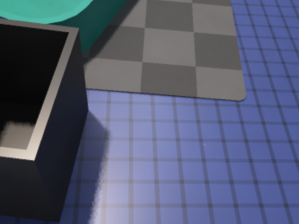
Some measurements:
Q: If you measured from the camera, how much farther would the spot at pixel x=168, y=90 be than the spot at pixel x=49, y=156?
A: 12.1 cm.
Q: Hey, which is nearer the camera, the spot at pixel x=40, y=168 or the spot at pixel x=277, y=104?
A: The spot at pixel x=40, y=168.
Q: Is it the case that the spot at pixel x=288, y=153 is closer to the camera than the spot at pixel x=1, y=51? (Y/N)
A: N.
Q: I'd like the distance from the camera to the spot at pixel x=14, y=85.
A: 26.0 cm.
Q: Now find how far the spot at pixel x=40, y=168 is from the spot at pixel x=168, y=90.
A: 15.9 cm.
